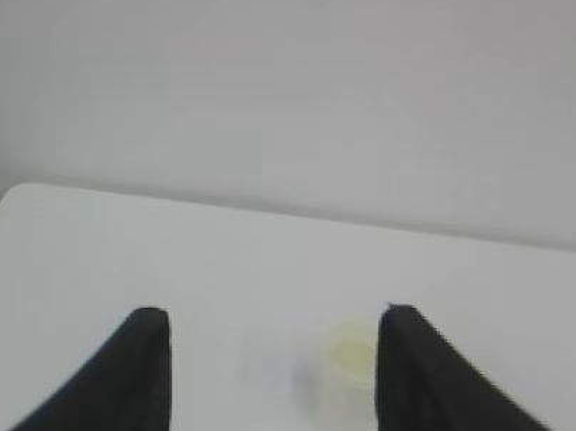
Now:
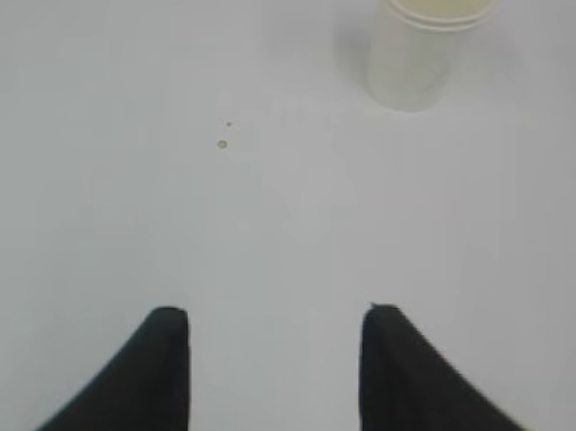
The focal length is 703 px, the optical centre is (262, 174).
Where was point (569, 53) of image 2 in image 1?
hidden
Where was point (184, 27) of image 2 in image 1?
[179, 364]
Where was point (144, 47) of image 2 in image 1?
hidden
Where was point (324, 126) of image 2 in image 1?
out of view
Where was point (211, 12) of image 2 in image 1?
[201, 351]
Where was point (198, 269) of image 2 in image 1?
out of view
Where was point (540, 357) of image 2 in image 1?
out of view
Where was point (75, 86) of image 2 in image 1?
hidden
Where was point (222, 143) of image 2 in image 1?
out of view
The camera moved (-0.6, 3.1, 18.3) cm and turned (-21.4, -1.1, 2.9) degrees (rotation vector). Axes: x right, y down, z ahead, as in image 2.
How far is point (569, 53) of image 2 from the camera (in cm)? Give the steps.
In image 1: hidden, so can't triangulate
Depth ≈ 51.4 cm
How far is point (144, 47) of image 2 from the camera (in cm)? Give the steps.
In image 1: hidden, so can't triangulate
Depth ≈ 48.7 cm
